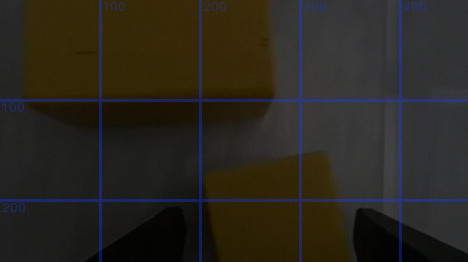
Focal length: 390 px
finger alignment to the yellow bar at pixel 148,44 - left: 2.9 cm, then up: 4.8 cm
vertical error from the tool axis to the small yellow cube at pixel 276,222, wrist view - up: 1.4 cm
